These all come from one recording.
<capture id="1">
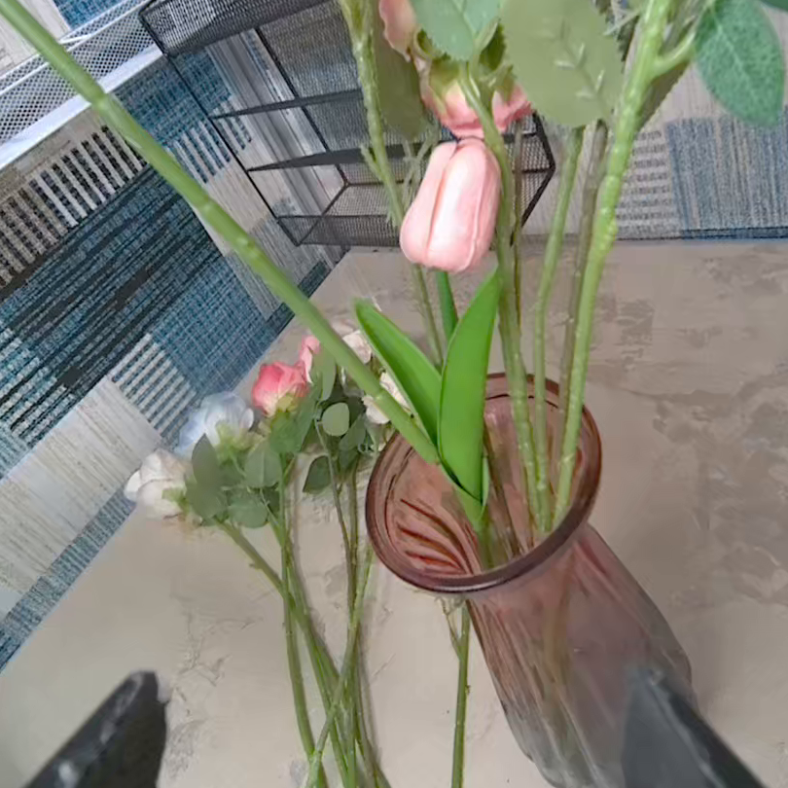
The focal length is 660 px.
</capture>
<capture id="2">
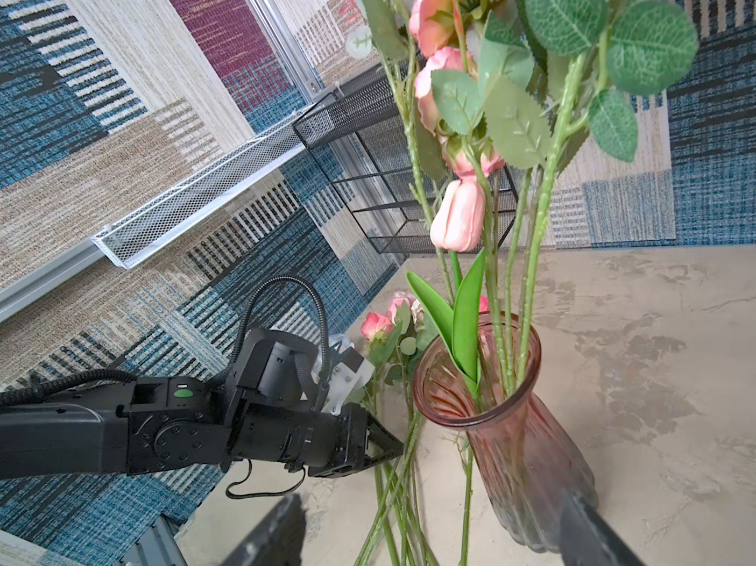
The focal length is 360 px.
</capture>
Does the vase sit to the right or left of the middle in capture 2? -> right
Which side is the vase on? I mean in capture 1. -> right
